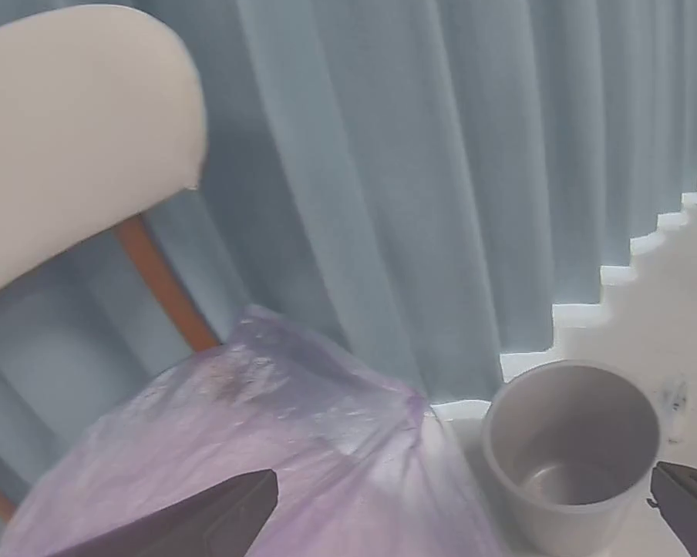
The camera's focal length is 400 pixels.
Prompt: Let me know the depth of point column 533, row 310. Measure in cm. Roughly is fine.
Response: 71

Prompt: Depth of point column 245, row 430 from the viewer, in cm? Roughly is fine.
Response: 29

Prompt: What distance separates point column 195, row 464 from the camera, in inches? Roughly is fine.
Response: 11

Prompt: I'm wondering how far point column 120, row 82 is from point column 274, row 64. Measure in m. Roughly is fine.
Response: 0.18

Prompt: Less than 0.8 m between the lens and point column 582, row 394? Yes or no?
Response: Yes.

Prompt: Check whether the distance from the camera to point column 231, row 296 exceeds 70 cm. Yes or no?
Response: No.

